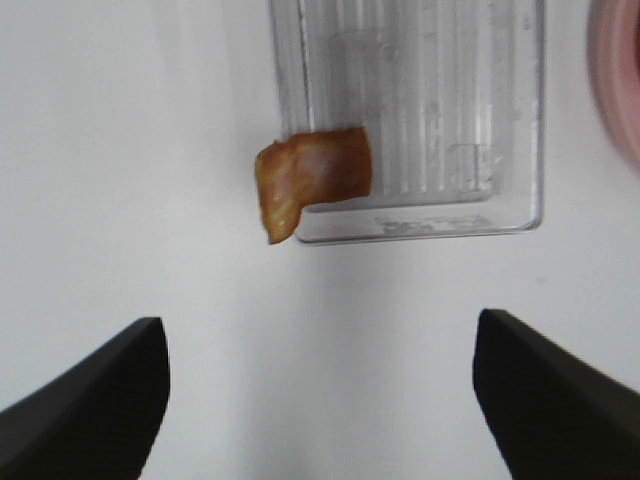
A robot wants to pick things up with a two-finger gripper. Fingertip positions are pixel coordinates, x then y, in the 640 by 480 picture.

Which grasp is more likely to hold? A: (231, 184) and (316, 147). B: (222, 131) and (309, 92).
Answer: A

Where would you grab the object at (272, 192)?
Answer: [[236, 190], [314, 182]]

